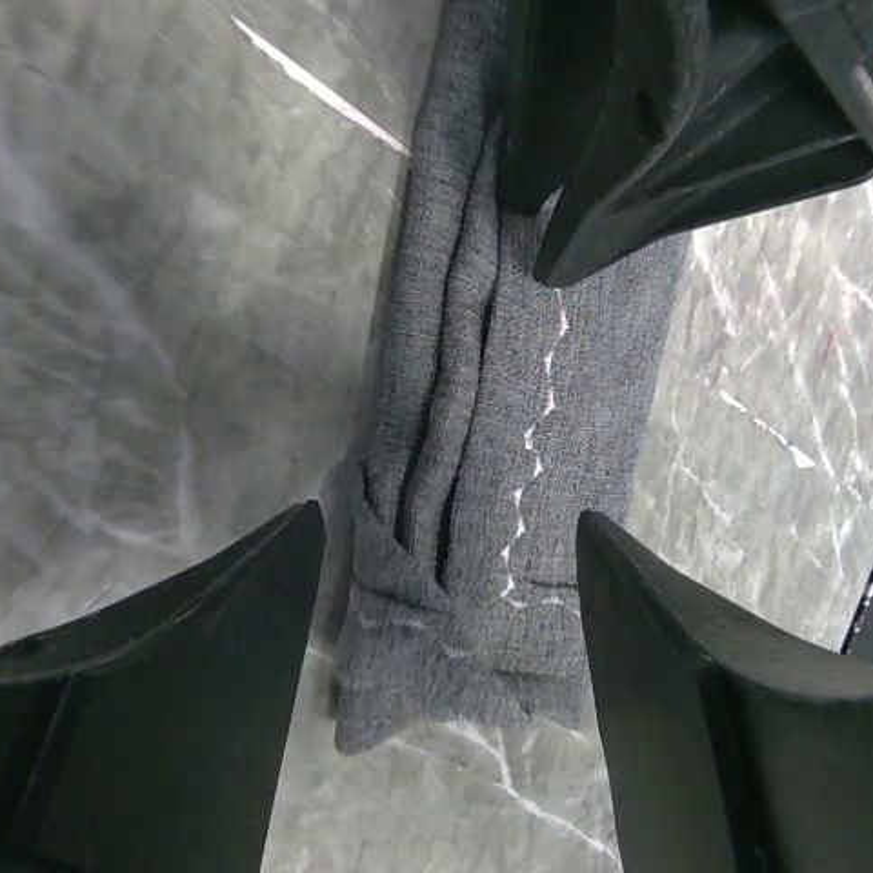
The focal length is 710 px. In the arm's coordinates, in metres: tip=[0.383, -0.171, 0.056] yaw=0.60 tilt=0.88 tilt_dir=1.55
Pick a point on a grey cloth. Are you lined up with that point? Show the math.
Grey cloth: at (517, 382)
Going straight down, the gripper lands at: (370, 487)
Gap right in the image ≈ 0.039 m
Gap up in the image ≈ 0.024 m
Image right, in the arm's axes = (cos(yaw), sin(yaw)) = (cos(0.60), sin(0.60)) = (0.825, 0.565)
Image up, in the arm's axes = (-sin(yaw), cos(yaw)) = (-0.565, 0.825)
Move = gap right × image right + gap up × image up = 0.039 × (0.825, 0.565) + 0.024 × (-0.565, 0.825) = (0.019, 0.042) m
New position = tip + move = (0.383, -0.171) + (0.019, 0.042) = (0.402, -0.129) m
Distance to move = √(0.019² + 0.042²) = 0.046 m
Lined up (within 0.02 m)? 0.046 ≥ 0.02, so no
